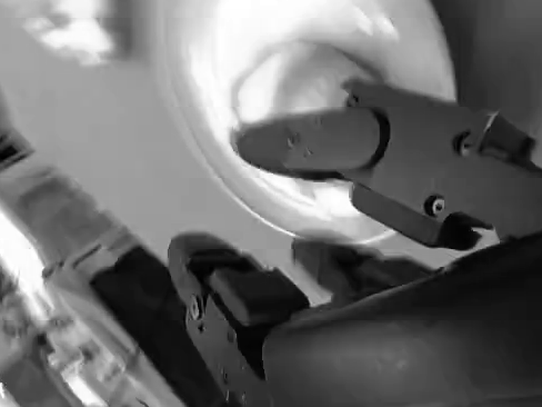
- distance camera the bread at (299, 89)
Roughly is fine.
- 8 inches.
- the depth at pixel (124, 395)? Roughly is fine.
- 31 inches.
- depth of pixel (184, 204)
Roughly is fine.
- 18 inches.
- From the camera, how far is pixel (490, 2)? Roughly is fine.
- 7 inches.
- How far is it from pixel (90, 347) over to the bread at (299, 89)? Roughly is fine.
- 33 inches.
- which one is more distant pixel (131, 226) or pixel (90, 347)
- Pixel (90, 347).
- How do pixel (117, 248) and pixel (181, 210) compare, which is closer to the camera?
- Pixel (181, 210).
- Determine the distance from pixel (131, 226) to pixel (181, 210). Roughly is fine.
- 6 inches.
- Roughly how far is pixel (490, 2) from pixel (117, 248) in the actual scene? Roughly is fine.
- 35 inches.
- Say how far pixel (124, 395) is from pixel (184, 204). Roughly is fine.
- 20 inches.
